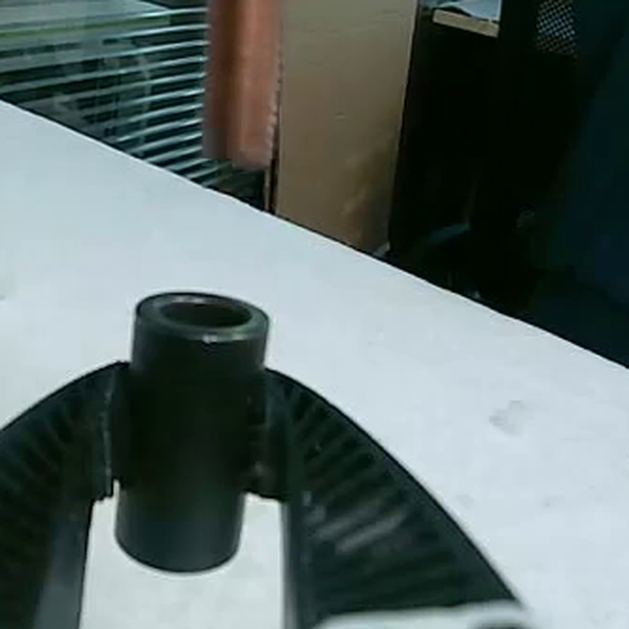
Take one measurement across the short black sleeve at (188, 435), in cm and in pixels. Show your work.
True size ≈ 4.3 cm
Edge pixels: (179, 571), (198, 294)
Apparent size = √((198 - 179)² + (571 - 294)²) = 278 px
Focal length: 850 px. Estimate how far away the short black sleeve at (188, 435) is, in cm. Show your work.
Depth = focal length × true size / apparent size = 850 × 4.3 / 278 = 13.1 cm
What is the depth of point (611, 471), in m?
0.338
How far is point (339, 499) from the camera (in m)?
0.104
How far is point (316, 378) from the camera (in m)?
0.372
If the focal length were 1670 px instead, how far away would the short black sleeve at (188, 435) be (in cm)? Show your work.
Depth = focal length × true size / apparent size = 1670 × 4.3 / 278 = 25.8 cm
